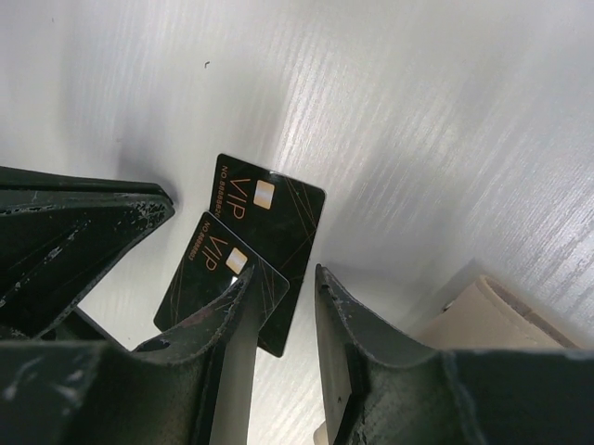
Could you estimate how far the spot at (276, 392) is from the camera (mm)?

178 millimeters.

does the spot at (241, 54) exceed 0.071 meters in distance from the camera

Yes.

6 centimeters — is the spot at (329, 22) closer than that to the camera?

No.

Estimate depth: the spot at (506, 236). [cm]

11.6 centimeters.

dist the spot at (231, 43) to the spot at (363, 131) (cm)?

6.5 centimeters.

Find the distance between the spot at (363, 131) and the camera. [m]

0.129 meters.

